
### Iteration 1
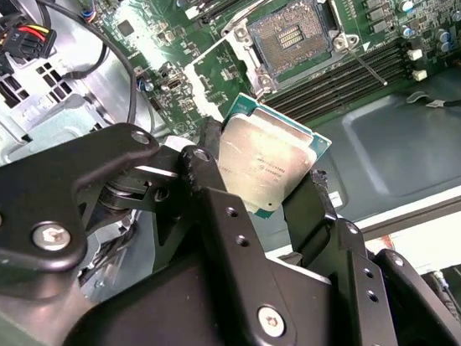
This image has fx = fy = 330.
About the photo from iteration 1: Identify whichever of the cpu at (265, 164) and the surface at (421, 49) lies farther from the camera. The surface at (421, 49).

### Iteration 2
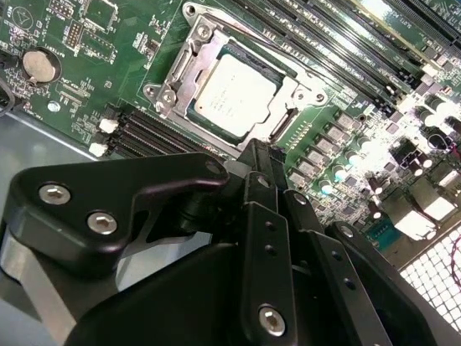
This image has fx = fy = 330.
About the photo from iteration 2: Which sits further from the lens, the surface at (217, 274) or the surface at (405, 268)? The surface at (405, 268).
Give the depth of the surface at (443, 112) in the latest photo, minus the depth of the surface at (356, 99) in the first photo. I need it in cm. -10.9 cm.

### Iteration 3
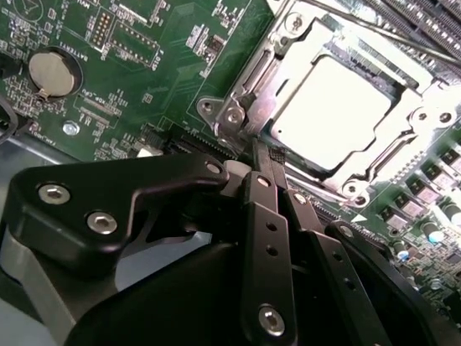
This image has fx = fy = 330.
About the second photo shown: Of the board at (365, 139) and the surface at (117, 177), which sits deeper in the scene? The board at (365, 139).
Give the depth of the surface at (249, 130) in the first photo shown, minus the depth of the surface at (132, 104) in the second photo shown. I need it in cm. -8.3 cm.
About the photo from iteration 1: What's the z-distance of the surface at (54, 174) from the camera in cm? 7.6 cm.
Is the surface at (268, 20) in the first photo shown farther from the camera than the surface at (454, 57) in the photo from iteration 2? Yes.
